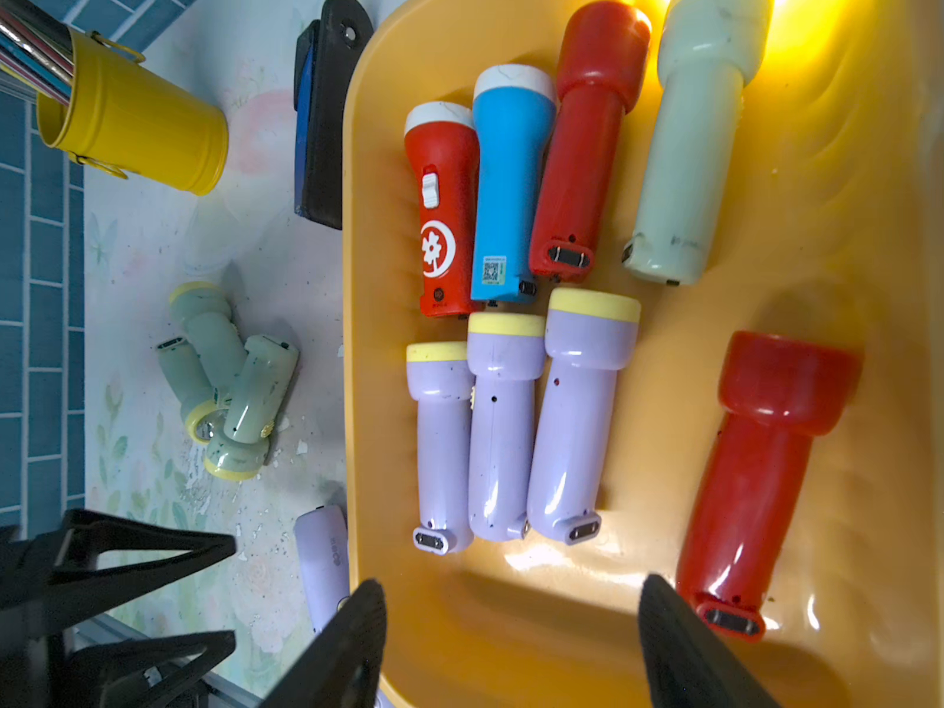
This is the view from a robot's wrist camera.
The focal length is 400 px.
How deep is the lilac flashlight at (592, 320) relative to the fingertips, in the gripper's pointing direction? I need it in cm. approx. 11.4 cm
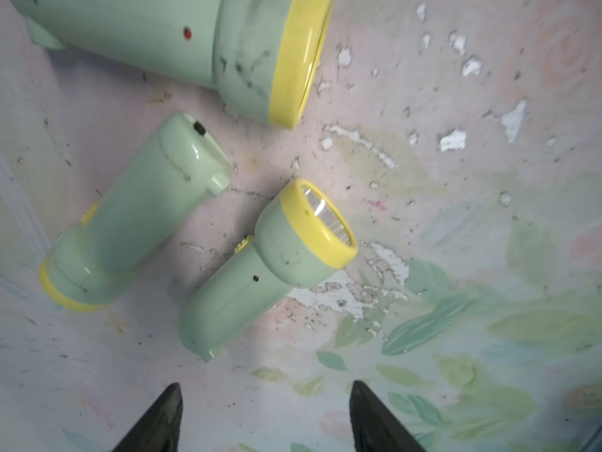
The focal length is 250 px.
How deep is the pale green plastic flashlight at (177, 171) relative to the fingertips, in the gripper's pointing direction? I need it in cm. approx. 5.0 cm
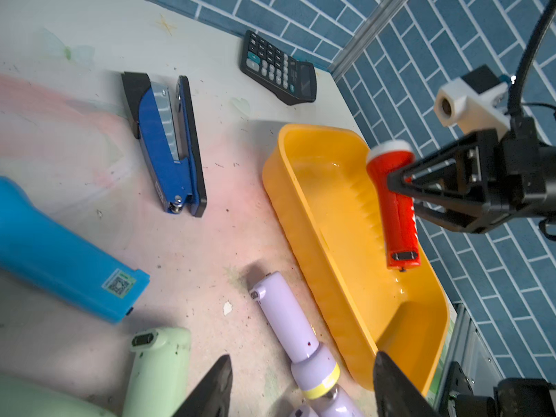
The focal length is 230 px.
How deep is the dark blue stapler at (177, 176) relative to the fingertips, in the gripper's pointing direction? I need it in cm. approx. 15.6 cm
